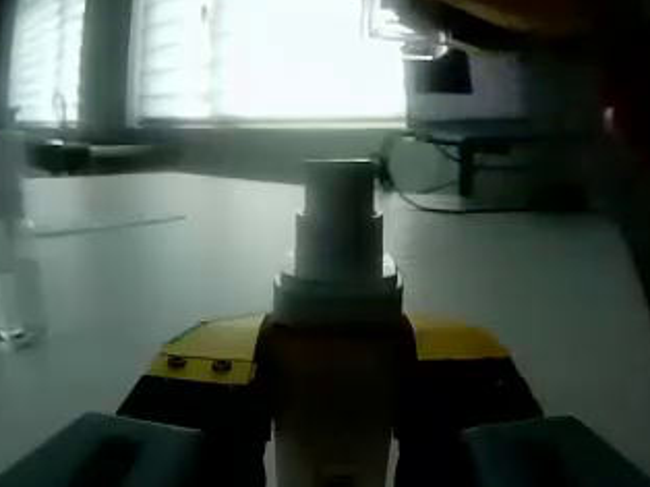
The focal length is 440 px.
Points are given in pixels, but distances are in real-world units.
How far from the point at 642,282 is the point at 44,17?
3.807 metres

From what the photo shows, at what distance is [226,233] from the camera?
0.542 meters

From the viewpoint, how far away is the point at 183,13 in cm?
181.1

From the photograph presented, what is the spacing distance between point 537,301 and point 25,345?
33.3 cm

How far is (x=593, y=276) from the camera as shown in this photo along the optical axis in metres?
0.331

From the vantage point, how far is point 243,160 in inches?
67.56

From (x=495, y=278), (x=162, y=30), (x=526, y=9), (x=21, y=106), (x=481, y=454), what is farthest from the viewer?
(x=21, y=106)

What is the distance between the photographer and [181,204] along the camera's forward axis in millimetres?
730

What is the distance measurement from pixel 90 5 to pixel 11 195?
2.821 meters

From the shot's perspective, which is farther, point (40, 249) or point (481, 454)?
point (40, 249)

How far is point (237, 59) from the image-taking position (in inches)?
65.86

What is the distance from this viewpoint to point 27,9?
2.789m

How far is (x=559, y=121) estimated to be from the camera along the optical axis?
96.7 centimetres

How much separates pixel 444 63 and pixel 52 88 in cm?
287.6

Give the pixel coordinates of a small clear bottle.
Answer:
[13,299]

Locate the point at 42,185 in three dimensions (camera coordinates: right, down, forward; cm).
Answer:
(-62.0, -9.2, 82.5)

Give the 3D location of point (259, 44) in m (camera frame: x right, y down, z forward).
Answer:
(-0.260, -0.777, 1.600)
